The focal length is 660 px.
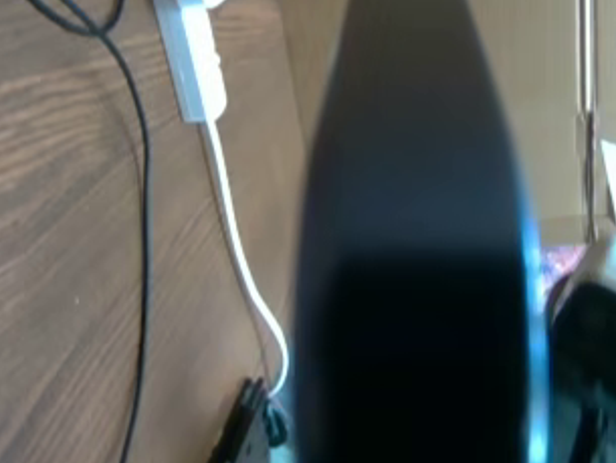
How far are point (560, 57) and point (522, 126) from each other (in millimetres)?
116

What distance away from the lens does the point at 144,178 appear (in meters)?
0.545

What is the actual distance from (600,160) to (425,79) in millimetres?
996

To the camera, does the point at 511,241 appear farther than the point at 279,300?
No

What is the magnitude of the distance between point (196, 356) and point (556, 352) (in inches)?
16.64

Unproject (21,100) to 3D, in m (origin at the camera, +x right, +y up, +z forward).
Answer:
(-0.165, 0.078, 0.411)

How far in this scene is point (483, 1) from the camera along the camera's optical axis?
89.2 cm

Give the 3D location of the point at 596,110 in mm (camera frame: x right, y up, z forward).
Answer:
(431, 181, 921)

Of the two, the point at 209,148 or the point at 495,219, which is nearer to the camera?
the point at 495,219

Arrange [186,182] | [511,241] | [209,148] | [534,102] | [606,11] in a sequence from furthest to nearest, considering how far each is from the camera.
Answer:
[534,102]
[606,11]
[209,148]
[186,182]
[511,241]

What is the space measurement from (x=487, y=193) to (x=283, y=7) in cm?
97.7

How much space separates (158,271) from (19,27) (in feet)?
0.717

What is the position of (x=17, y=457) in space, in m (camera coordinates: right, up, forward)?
(-0.156, -0.123, 0.394)

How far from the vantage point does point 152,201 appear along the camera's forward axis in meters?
0.558

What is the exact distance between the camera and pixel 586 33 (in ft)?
2.885

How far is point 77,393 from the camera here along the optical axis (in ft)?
1.470

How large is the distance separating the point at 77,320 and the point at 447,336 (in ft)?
1.435

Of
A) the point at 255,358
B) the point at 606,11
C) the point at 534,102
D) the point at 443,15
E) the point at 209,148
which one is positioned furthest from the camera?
the point at 534,102

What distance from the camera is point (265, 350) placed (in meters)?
0.794

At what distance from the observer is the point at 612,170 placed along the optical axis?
3.133 ft

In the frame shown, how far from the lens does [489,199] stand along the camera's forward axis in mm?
48

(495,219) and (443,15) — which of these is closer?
(495,219)

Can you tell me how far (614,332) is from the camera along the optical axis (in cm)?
22.9
